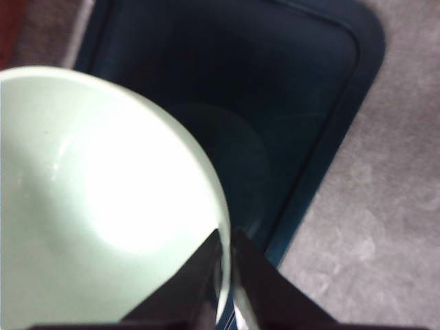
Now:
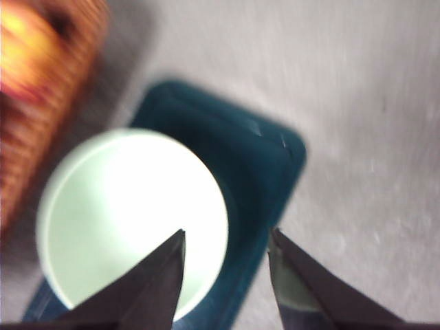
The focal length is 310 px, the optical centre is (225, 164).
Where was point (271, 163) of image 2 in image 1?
[319, 62]
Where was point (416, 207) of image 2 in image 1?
out of view
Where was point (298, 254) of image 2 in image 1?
on the gripper
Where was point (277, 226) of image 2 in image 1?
[327, 166]
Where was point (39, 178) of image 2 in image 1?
out of view
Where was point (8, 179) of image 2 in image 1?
out of view
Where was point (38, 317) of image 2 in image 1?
hidden
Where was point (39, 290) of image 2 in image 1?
hidden
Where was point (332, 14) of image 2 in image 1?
out of view
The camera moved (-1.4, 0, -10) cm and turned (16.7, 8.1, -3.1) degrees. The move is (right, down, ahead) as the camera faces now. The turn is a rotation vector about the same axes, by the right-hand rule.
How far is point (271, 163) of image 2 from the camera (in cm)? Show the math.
Same point in image 1: (319, 62)
Lens distortion: small
Corrected for the turn = (319, 62) rotated by (-16.7, -8.1, 3.1) degrees = (272, 161)
Shift in y = 161 - 163 = -2 px, too small to triangulate
Estimated depth ≈ 27.4 cm
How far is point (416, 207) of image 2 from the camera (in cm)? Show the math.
Same point in image 1: out of view, so can't triangulate
Estimated depth ≈ 25.8 cm
